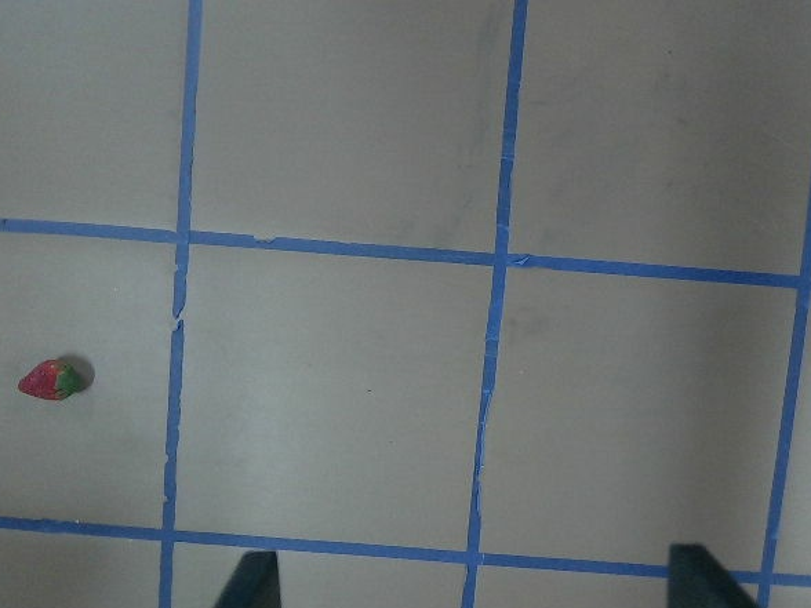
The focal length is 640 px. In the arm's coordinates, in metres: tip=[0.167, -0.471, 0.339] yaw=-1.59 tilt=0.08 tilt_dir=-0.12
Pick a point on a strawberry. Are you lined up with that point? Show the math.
Strawberry: at (53, 379)
Where the gripper would land: (438, 399)
Gap right in the picture ≈ -0.284 m
Gap up in the picture ≈ 0.024 m
Picture right, in the arm's axes = (cos(yaw), sin(yaw)) = (cos(-1.59), sin(-1.59)) = (-0.019, -1.000)
Picture up, in the arm's axes = (-sin(yaw), cos(yaw)) = (1.000, -0.019)
Move = gap right × picture right + gap up × picture up = -0.284 × (-0.019, -1.000) + 0.024 × (1.000, -0.019) = (0.029, 0.284) m
New position = tip + move = (0.167, -0.471) + (0.029, 0.284) = (0.196, -0.187) m
Distance to move = √(0.029² + 0.284²) = 0.285 m
Lined up (within 0.02 m)? 0.285 ≥ 0.02, so no
